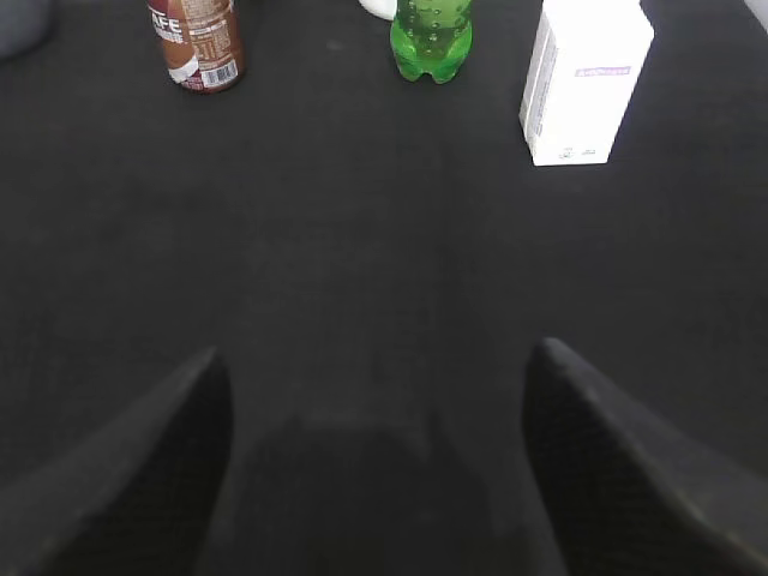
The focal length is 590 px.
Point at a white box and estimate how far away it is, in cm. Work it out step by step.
Position in the image: (586, 79)
Opposite edges: (529, 70), (633, 93)
Size in the image = √((633 − 529)² + (93 − 70)²) = 107 px
Physical size ≈ 6.3 cm
Distance from the camera = focal length × physical size ÷ size in the image = 590 × 6.3 ÷ 107 = 34.7 cm
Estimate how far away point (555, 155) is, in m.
0.369
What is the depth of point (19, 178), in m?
0.378
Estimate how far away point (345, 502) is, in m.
0.255
